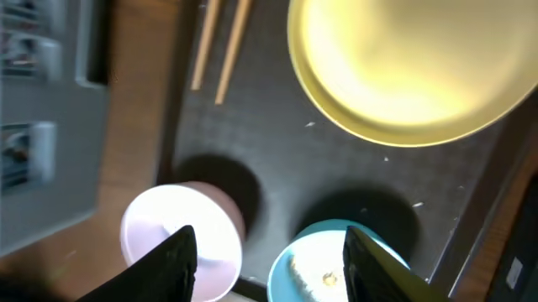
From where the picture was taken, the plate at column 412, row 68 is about 21.7cm away.
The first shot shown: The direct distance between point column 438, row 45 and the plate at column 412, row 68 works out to 2.4cm.
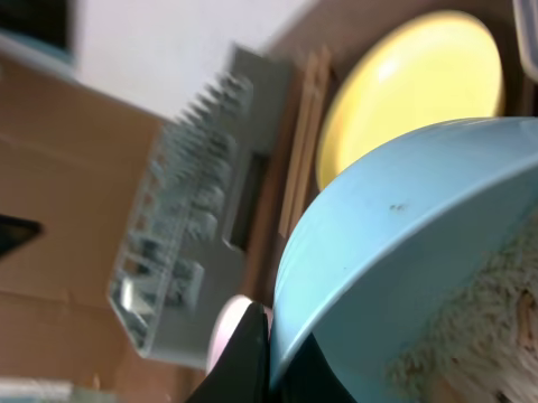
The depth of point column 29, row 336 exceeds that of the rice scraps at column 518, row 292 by 79.4cm.
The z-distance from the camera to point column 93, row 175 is 104.5cm.
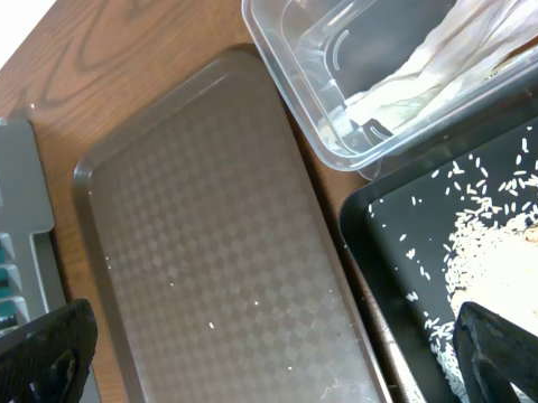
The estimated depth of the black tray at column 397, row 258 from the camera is 27.5cm.
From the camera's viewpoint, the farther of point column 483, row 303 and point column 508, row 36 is point column 483, row 303.
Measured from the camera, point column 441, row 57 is 22.6cm away.
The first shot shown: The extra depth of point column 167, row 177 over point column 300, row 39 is 6.6cm.
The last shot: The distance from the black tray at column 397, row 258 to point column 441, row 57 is 14.2cm.
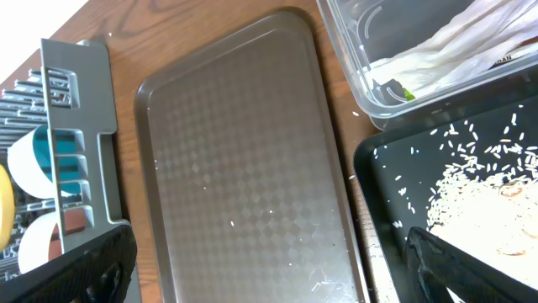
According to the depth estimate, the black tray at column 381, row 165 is 26.7cm from the camera.
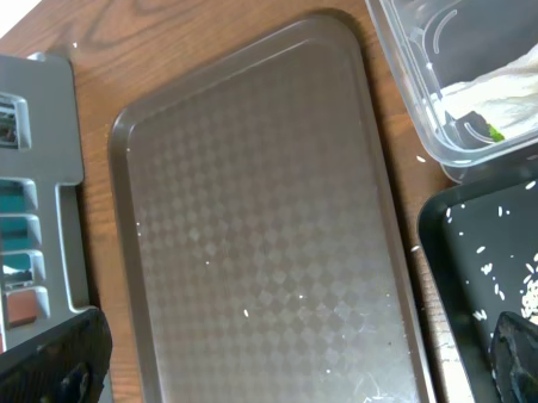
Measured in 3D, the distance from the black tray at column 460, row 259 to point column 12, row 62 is 49.9cm.
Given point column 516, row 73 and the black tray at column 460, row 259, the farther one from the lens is the black tray at column 460, row 259.
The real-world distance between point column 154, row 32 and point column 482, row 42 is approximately 32.7cm.
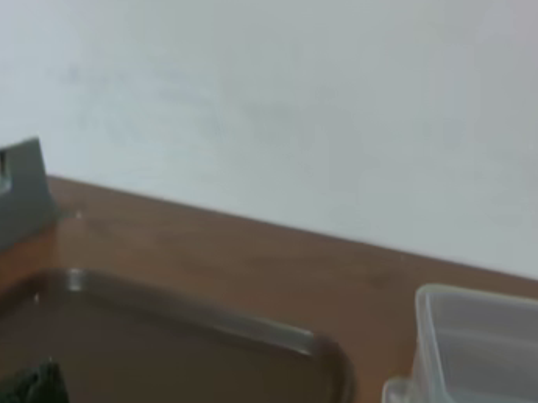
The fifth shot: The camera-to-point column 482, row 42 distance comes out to 25.2cm.
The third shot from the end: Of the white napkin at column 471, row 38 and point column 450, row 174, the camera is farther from point column 450, row 174.
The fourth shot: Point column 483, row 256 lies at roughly 22.7cm from the camera.
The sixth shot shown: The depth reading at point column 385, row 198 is 59.9cm.
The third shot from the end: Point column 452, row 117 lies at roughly 23.5cm from the camera.
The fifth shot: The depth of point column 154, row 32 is 42.5cm.
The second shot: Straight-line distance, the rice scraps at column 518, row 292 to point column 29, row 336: 110.9cm.
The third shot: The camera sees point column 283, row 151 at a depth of 31.5cm.
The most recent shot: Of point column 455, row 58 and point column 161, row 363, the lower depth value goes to point column 161, row 363.
